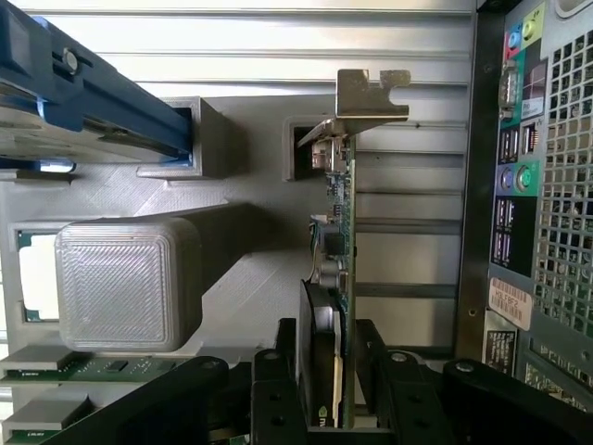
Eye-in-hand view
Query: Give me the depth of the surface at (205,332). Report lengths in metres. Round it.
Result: 0.22 metres from the camera.
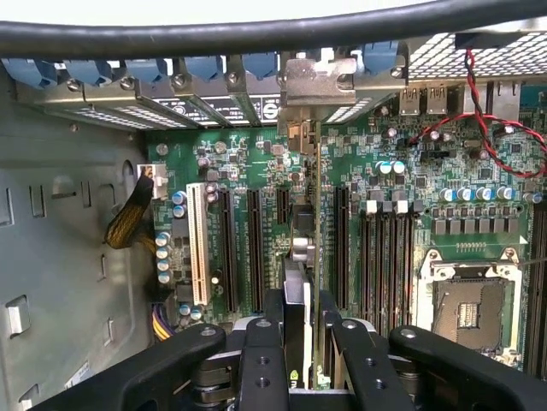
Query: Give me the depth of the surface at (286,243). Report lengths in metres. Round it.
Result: 0.25 metres from the camera.
